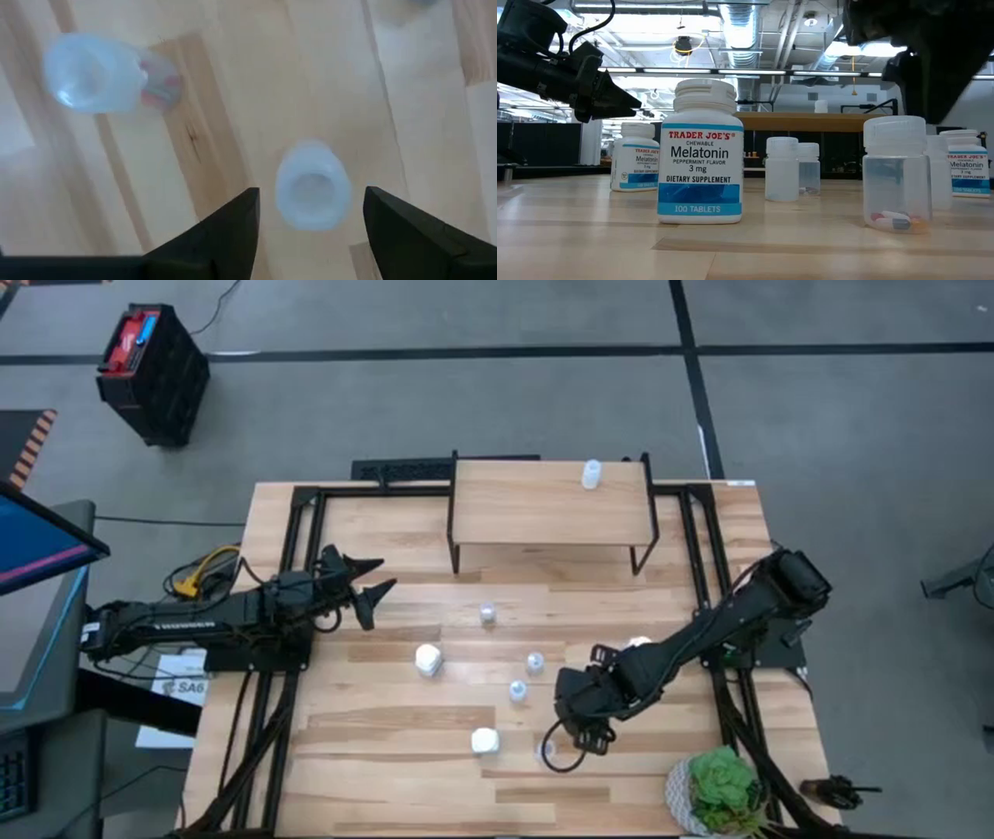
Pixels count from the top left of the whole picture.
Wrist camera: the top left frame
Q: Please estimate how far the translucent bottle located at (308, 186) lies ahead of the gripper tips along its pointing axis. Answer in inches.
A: 0.4
